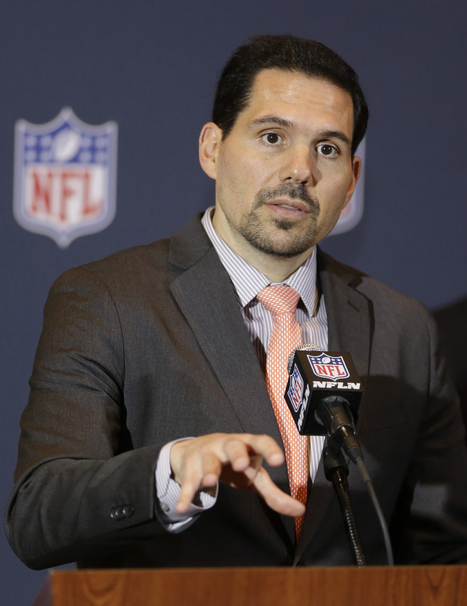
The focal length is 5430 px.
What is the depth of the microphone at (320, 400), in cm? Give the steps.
Opposite edges: (349, 353), (349, 457)
Real span across the view ≈ 10.2 cm
Span in pixels = 457 − 353 = 104 px
Distance from the camera = focal length × real span ÷ span in pixels = 5430 × 10.2 ÷ 104 = 532.6 cm
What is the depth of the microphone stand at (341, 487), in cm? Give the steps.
Opposite edges: (331, 438), (357, 565)
Real span across the view ≈ 12.7 cm
Span in pixels = √((357 − 331)² + (565 − 438)²) = 130 px
Distance from the camera = focal length × real span ÷ span in pixels = 5430 × 12.7 ÷ 130 = 530.5 cm
